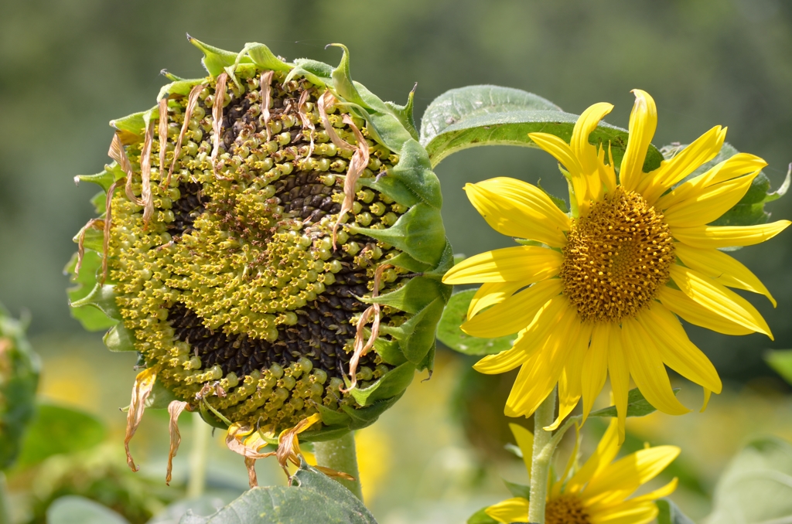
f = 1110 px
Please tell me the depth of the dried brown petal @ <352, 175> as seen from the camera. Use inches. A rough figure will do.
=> 18 in.
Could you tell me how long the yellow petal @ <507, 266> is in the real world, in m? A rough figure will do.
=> around 0.05 m
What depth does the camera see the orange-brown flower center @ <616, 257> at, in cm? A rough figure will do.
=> I'd say 47 cm.
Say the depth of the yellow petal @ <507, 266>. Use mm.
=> The depth is 452 mm.
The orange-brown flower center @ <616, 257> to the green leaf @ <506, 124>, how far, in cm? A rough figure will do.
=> The distance is about 7 cm.
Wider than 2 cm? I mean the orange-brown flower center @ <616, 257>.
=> Yes
